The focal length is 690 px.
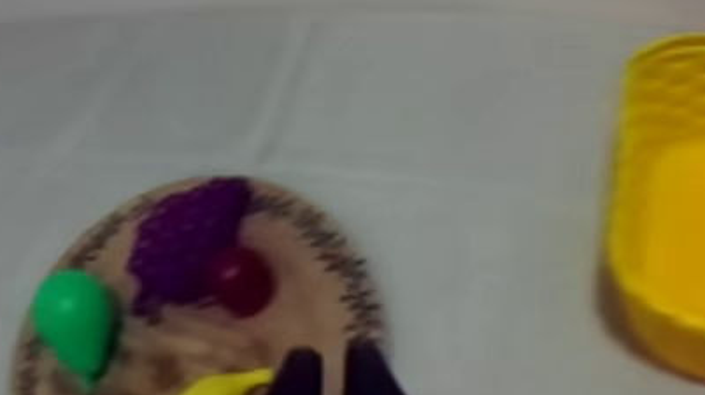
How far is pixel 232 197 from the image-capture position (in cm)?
49.8

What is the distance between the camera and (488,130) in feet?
1.74

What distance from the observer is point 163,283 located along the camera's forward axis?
47.0 cm

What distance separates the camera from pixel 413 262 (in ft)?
1.57

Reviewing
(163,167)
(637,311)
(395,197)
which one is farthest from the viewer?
(163,167)

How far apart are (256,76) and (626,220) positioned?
36.6cm

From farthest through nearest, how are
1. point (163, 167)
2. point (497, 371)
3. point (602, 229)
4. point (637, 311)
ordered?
1. point (163, 167)
2. point (602, 229)
3. point (497, 371)
4. point (637, 311)

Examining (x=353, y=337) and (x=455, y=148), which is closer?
(x=353, y=337)

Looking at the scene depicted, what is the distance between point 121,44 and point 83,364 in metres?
0.38

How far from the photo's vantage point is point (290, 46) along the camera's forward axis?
631 millimetres

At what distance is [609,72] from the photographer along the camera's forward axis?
53.8cm

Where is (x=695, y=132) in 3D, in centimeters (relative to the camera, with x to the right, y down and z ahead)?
(25.7, -5.2, 46.6)

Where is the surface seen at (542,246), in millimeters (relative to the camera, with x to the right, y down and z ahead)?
(132, 33, 462)

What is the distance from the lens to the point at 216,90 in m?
0.62

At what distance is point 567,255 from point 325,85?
26.0 cm

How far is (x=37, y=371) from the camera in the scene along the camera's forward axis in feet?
1.60

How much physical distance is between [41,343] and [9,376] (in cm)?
4.2

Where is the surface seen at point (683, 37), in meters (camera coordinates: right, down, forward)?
(0.219, -0.109, 0.407)

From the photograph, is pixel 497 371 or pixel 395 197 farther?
pixel 395 197

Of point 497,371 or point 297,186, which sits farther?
point 297,186

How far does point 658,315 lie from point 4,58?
764 millimetres

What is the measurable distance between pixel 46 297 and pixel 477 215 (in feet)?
1.05

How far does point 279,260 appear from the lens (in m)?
0.49
